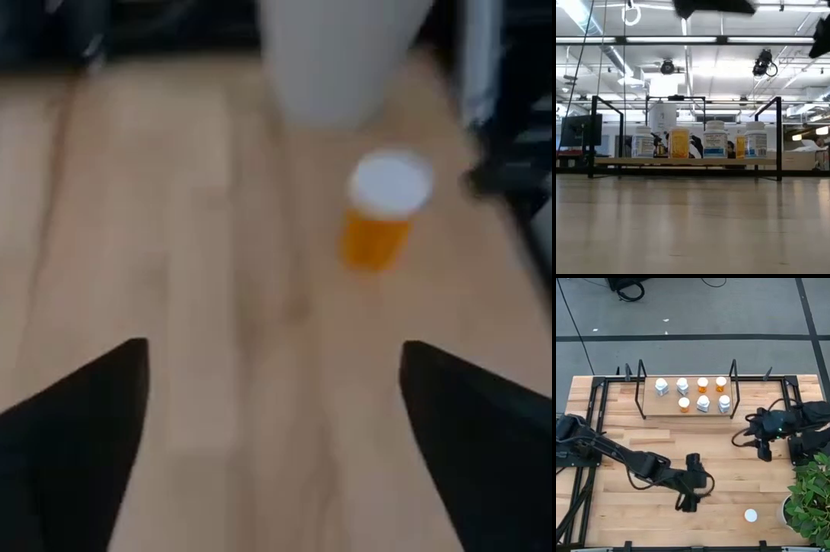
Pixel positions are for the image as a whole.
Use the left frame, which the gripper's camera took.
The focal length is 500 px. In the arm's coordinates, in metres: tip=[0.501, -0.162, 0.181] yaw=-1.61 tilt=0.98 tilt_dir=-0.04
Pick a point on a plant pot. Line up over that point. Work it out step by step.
Plant pot: pixel (336, 62)
Going straight down, the gripper lands at: (265, 523)
Error right in the picture ≈ 0.057 m
Error up in the picture ≈ 0.276 m
Picture right, in the arm's axes = (cos(yaw), sin(yaw)) = (cos(-1.61), sin(-1.61)) = (-0.039, -0.999)
Picture up, in the arm's axes = (-sin(yaw), cos(yaw)) = (0.999, -0.039)
Move = error right * picture right + error up * picture up = 0.057 * (-0.039, -0.999) + 0.276 * (0.999, -0.039) = (0.274, -0.068) m
Target = tip + move = (0.501, -0.162) + (0.274, -0.068) = (0.775, -0.230) m
Length of the move = sqrt(0.274^2 + (-0.068)^2) = 0.282 m
Lined up to begin with (within 0.02 m)? 0.282 >= 0.02, so no
